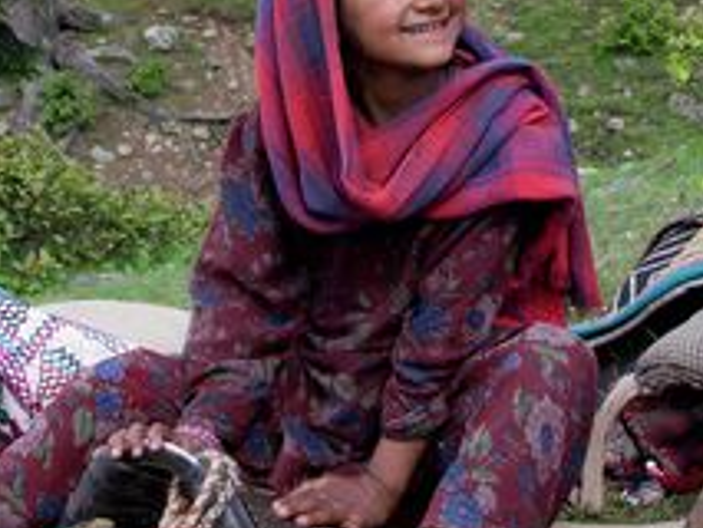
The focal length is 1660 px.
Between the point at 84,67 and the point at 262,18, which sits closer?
the point at 262,18

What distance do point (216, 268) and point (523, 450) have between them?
0.82m

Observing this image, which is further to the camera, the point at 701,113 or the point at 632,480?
the point at 701,113

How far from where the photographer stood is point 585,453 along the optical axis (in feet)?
11.4

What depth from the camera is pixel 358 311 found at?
346 centimetres

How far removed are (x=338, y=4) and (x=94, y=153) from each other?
1261 centimetres

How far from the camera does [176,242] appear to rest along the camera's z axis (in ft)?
34.9

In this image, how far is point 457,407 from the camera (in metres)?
3.25

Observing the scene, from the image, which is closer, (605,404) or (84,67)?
(605,404)

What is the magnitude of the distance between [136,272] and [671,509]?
6.35 metres

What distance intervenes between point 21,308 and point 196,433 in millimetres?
1319

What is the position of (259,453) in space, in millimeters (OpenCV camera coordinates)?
(-200, 409, 3572)

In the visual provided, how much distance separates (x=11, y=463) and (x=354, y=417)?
747mm

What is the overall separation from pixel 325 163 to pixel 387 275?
0.29 m

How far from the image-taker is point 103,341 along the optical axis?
4.57 metres

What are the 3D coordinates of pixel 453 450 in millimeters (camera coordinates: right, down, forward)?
(197, 362, 3256)

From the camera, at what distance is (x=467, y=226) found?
10.7ft

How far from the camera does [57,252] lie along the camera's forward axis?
9.89 m

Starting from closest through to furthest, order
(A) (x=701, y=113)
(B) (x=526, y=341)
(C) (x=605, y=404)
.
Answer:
(B) (x=526, y=341), (C) (x=605, y=404), (A) (x=701, y=113)

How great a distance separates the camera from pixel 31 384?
4.28 m

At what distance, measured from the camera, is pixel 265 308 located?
3.51 meters

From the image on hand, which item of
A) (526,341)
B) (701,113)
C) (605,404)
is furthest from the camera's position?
(701,113)

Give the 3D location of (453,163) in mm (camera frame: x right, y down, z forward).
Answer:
(196, -195, 3226)
